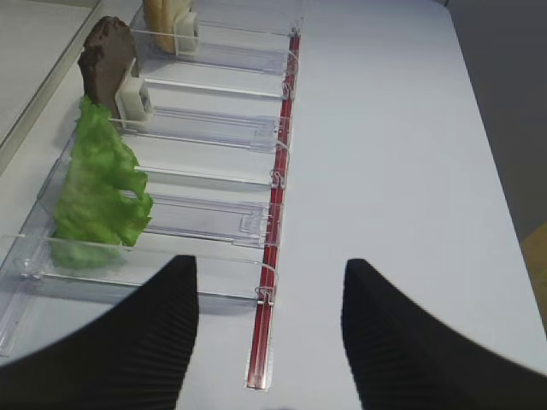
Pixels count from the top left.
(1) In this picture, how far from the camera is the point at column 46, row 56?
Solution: 44 cm
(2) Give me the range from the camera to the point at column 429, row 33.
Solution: 52 cm
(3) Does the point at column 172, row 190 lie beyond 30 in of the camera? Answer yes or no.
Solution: no
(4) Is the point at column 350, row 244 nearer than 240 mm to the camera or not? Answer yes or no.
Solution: no
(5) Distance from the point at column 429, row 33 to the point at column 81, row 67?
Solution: 41 cm
